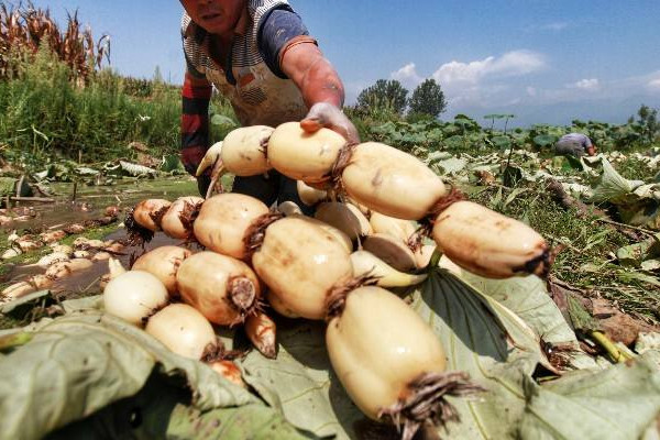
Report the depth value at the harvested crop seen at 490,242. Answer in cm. 83.0 centimetres.
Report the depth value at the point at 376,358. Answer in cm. 78.7 centimetres.
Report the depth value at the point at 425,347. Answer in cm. 79.0 centimetres.
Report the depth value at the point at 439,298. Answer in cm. 92.6 centimetres.
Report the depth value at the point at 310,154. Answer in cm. 92.6 centimetres.
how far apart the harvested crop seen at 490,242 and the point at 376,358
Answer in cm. 19.8 centimetres.
